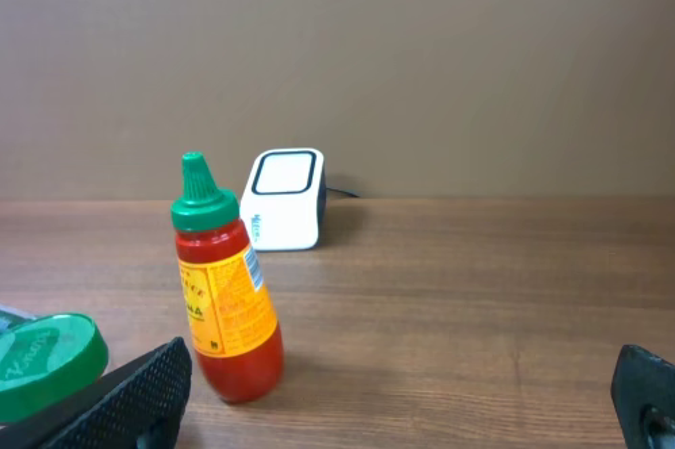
Q1. What depth does the camera see the green-capped container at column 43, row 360 at, in mm? Roughly is fine.
A1. 251

Q2. What depth does the camera see the white barcode scanner at, in mm? Roughly is fine.
A2. 514

Q3. Which way is the green-capped container from the fingertips, left or right, and how far, in mm? Roughly is fine. Positive means right.
A3. -207

Q4. Is the white barcode scanner to your left, gripper-wise? Return a boolean.
A4. true

